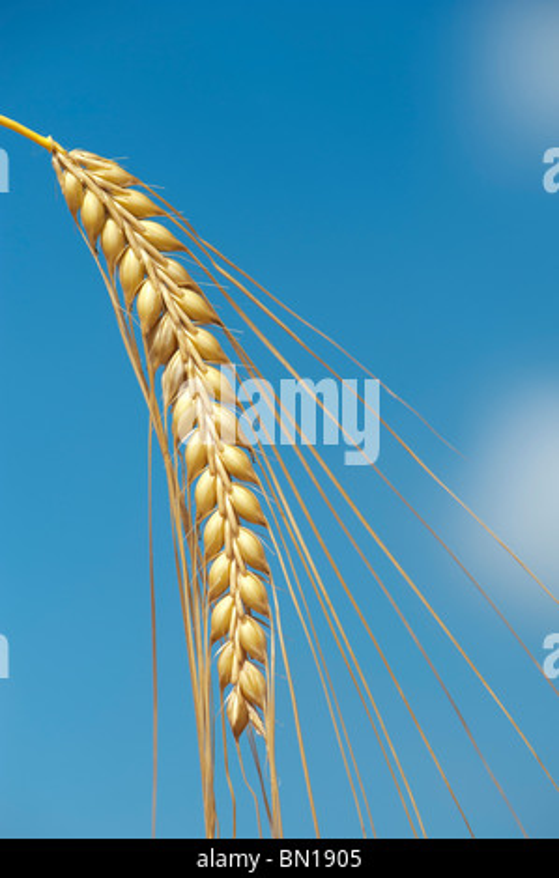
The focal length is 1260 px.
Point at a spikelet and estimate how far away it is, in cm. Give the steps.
Pixel: (193, 415)
Edge pixels: (114, 163), (260, 729)
Size in the image = √((260 − 114)² + (729 − 163)²) = 585 px
Real size ≈ 8.3 cm
Depth = focal length × real size / size in the image = 1260 × 8.3 / 585 = 17.9 cm
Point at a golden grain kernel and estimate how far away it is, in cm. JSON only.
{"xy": [131, 275], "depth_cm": 18.3}
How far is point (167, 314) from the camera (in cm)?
18.3
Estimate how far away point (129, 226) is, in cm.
18.5
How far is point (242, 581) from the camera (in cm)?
17.5
